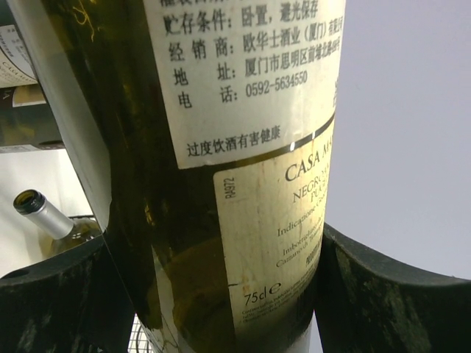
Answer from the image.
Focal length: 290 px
Measured from the fingertips, the bottle at pixel (x=193, y=106) is 98 millimeters away.
